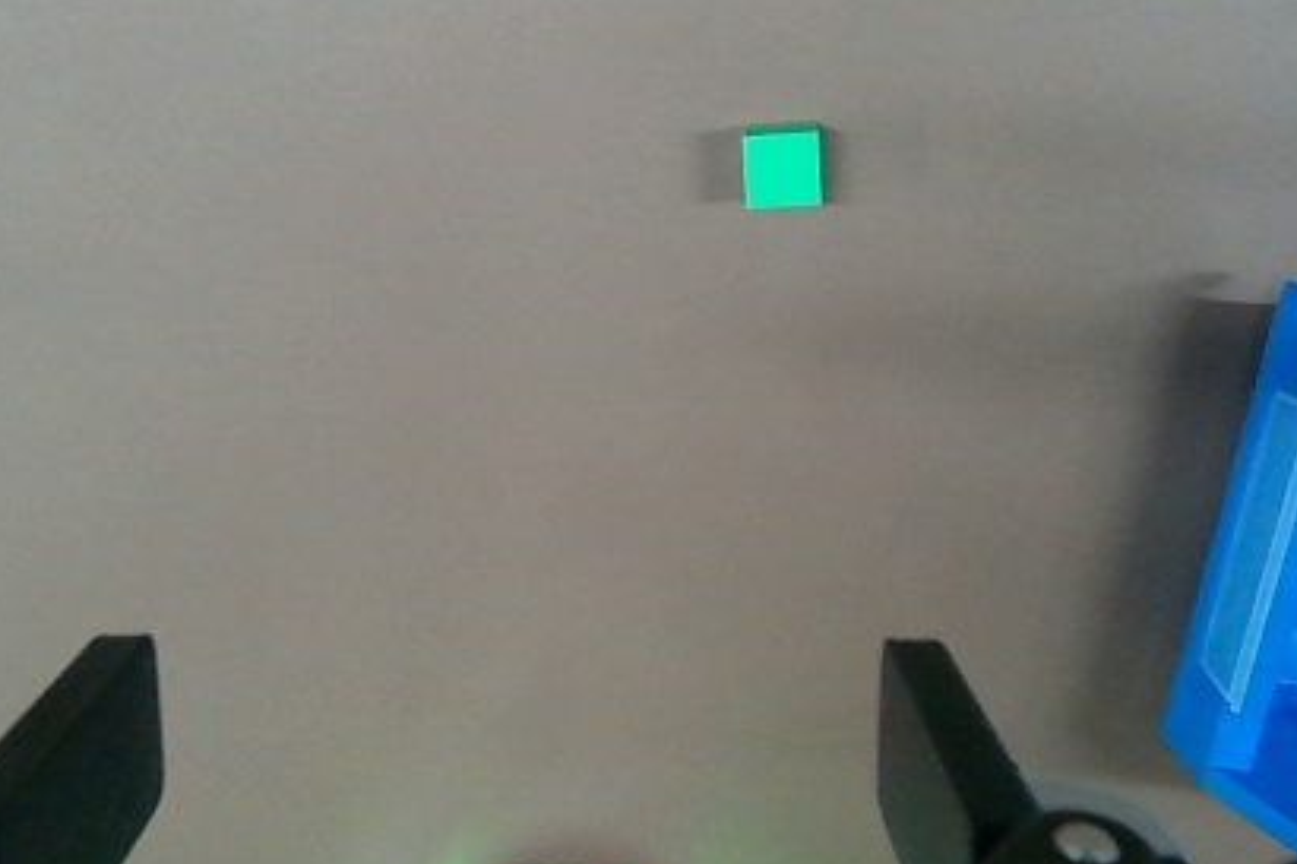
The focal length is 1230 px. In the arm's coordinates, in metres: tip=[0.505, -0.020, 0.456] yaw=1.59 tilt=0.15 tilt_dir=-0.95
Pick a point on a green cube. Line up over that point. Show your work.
Green cube: pixel (782, 156)
Going straight down, the gripper lands at: (687, 224)
Gap right in the picture ≈ 0.047 m
Gap up in the picture ≈ 0.036 m
Picture right, in the arm's axes = (cos(yaw), sin(yaw)) = (cos(1.59), sin(1.59)) = (-0.019, 1.000)
Picture up, in the arm's axes = (-sin(yaw), cos(yaw)) = (-1.000, -0.019)
Move = gap right × picture right + gap up × picture up = 0.047 × (-0.019, 1.000) + 0.036 × (-1.000, -0.019) = (-0.037, 0.046) m
Goal = tip + move = (0.505, -0.020) + (-0.037, 0.046) = (0.468, 0.026) m
Length of the move = √((-0.037)² + 0.046²) = 0.059 m
Lined up before moving (within 0.02 m)? 0.059 ≥ 0.02, so no
